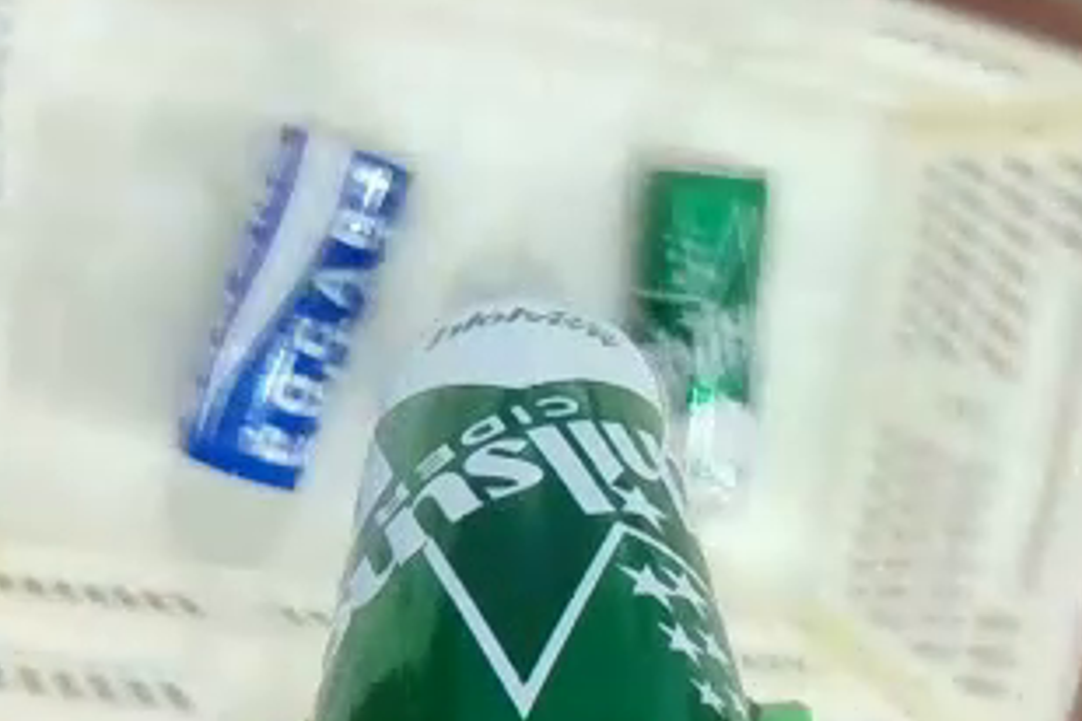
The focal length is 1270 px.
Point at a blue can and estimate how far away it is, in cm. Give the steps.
Position in the image: (292, 299)
Endpoints: (230, 474), (353, 147)
Size in the image = √((353 − 230)² + (474 − 147)²) = 349 px
Actual size ≈ 12.5 cm
Depth = focal length × actual size / size in the image = 1270 × 12.5 / 349 = 45.5 cm
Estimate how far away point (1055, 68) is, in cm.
34.0
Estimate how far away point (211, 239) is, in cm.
48.6
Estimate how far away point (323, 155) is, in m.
0.44
